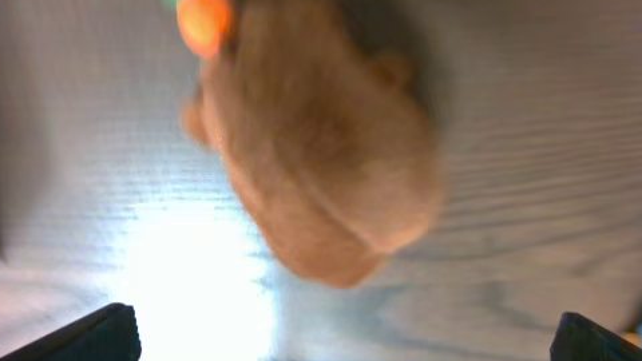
farther one between the spot at pixel (482, 198) and the spot at pixel (355, 189): The spot at pixel (482, 198)
range to the spot at pixel (550, 203): 230 mm
farther target (the spot at pixel (46, 138), the spot at pixel (343, 171)): The spot at pixel (46, 138)
